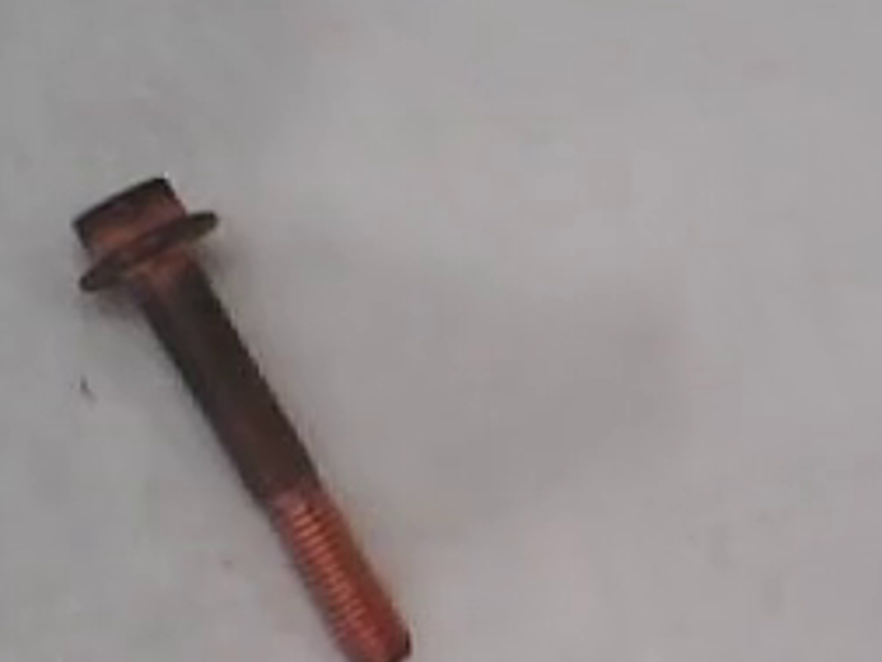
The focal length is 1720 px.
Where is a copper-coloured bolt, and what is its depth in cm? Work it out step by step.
Position in the image: (236, 422)
Opposite edges: (120, 192), (327, 633)
Span in pixels = √((327 - 120)² + (633 - 192)²) = 487 px
Real span ≈ 6.7 cm
Distance = focal length · real span / span in pixels = 1720 · 6.7 / 487 = 23.7 cm
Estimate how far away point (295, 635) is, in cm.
24.5
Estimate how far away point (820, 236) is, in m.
0.30
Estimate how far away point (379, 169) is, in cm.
26.3
